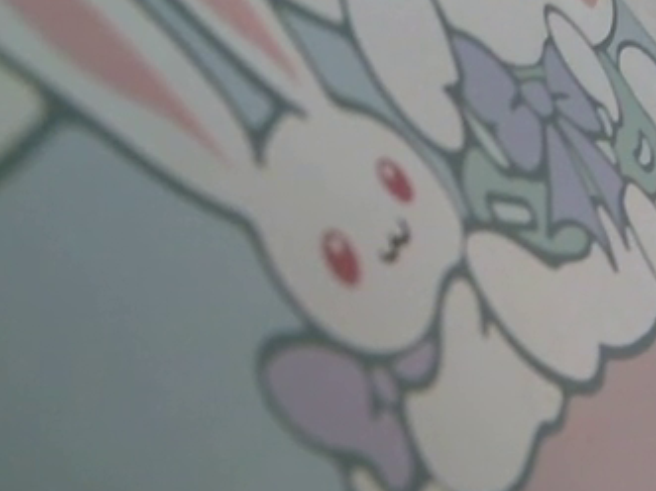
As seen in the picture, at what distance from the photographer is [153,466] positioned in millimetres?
44

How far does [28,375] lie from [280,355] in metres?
0.015

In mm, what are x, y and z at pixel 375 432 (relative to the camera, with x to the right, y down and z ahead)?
(3, 13, 52)

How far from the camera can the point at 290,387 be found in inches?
1.96

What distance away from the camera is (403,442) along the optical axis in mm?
53

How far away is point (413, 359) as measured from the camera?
0.056 meters

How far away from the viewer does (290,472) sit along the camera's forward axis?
0.156 feet

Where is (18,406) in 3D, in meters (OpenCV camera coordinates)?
(-0.016, 0.008, 0.041)

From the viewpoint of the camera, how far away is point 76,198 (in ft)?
0.152

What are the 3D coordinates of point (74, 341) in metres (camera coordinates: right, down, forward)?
(-0.014, 0.005, 0.044)

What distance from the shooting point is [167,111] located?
0.052 metres

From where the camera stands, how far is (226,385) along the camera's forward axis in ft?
0.156

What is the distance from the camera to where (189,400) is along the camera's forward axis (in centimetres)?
4.6

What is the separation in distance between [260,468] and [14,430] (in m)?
0.014
